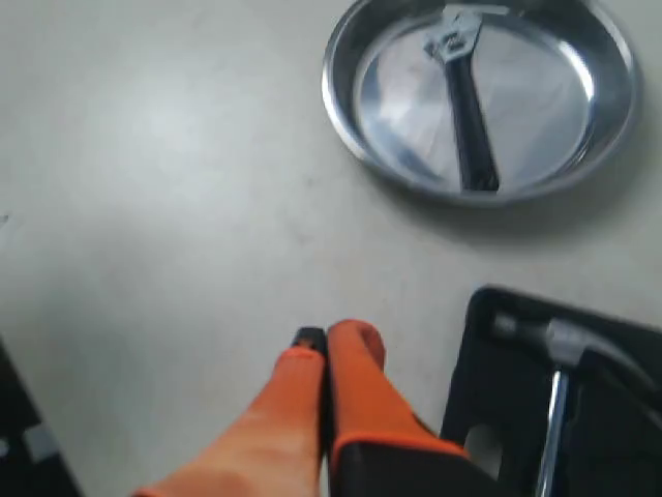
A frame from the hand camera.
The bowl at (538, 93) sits 40 cm from the camera.
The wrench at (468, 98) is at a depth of 40 cm.
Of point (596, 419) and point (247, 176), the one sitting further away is point (247, 176).
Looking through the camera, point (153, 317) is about 38 cm away.
